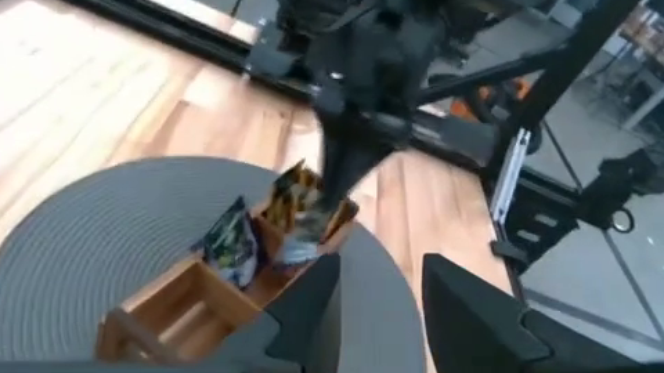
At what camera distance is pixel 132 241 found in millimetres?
394

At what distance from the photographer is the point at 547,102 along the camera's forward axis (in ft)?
2.188

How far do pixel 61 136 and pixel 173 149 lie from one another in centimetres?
10.7

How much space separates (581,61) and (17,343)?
707mm

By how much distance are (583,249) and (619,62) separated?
3.402 metres

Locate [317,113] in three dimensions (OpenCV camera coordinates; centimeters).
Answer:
(-1.0, -5.2, 32.2)

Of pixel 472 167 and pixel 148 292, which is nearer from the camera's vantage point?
pixel 148 292

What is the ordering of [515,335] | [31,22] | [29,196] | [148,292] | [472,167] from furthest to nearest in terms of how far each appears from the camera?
[472,167] → [31,22] → [29,196] → [148,292] → [515,335]

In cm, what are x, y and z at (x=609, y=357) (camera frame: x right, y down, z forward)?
(3.7, 2.3, 5.7)

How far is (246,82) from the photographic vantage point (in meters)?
0.671

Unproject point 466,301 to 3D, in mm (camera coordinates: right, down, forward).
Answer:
(23, 20, 76)

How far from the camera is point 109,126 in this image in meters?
0.489

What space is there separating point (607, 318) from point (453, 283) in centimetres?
245.7

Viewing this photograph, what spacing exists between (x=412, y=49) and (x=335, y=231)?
8.33 inches

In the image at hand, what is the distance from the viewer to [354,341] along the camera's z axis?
0.410m

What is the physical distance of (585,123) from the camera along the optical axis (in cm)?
425.9

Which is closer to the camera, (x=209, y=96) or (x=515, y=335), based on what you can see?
(x=515, y=335)

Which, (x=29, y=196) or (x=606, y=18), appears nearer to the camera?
(x=29, y=196)

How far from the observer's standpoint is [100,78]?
0.541m

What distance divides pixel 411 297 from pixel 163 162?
0.302m

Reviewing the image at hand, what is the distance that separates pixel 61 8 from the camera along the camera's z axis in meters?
0.613

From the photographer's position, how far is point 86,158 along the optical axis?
17.45 inches

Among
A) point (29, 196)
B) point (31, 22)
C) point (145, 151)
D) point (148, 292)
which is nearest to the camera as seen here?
point (148, 292)
